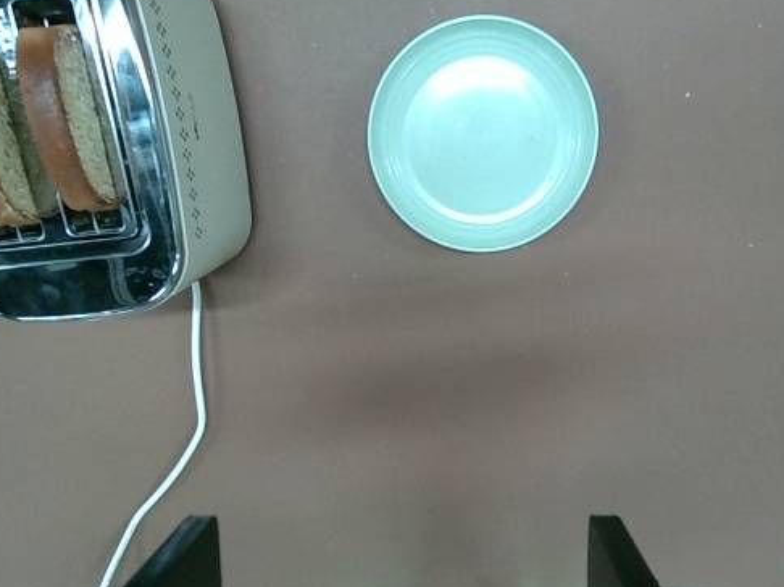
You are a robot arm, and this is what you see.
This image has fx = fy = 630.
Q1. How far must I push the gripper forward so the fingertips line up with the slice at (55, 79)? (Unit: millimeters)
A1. 187 mm.

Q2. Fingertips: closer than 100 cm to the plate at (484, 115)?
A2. Yes.

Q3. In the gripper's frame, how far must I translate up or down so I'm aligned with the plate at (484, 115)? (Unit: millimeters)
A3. Up: 183 mm.

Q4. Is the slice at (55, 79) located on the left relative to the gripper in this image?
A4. Yes.

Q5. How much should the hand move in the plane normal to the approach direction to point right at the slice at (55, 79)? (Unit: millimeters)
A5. Left: 202 mm, then up: 162 mm.

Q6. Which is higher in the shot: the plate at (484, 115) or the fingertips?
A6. The plate at (484, 115).

